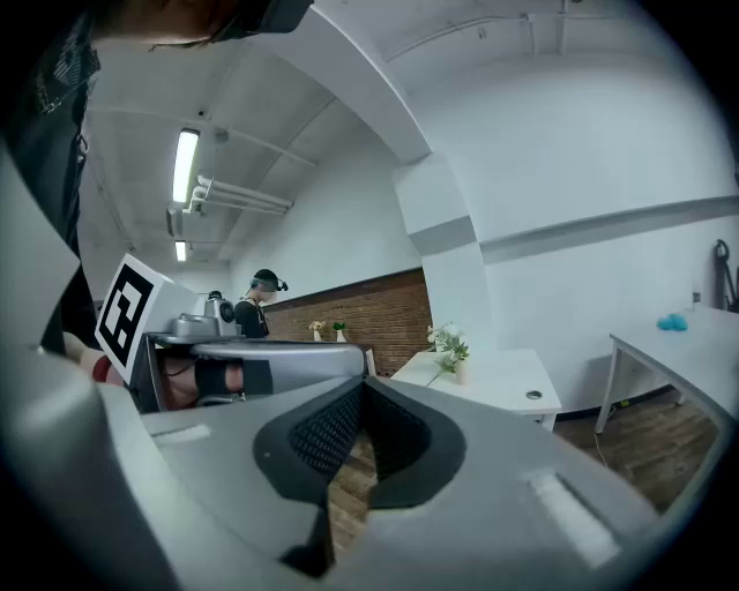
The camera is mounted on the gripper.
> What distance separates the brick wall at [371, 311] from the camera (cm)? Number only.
174.5
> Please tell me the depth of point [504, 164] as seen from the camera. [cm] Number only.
81.7
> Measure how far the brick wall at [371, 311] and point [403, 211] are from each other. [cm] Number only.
99.1
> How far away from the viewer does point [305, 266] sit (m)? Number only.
2.107
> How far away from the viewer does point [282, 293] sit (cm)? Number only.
251.2
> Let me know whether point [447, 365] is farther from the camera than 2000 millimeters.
no
